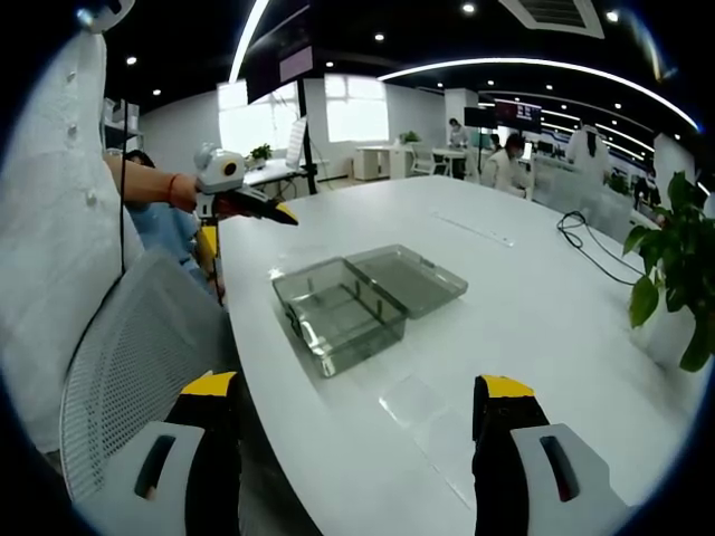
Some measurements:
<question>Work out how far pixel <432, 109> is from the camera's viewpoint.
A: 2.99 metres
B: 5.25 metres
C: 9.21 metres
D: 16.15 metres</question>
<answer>B</answer>
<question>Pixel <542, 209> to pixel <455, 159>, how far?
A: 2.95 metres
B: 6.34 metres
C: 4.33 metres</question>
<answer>A</answer>
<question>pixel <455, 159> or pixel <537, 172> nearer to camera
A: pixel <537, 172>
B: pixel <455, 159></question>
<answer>A</answer>
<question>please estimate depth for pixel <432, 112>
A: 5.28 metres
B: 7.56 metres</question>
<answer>A</answer>
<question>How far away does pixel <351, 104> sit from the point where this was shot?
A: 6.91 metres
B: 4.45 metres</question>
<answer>B</answer>
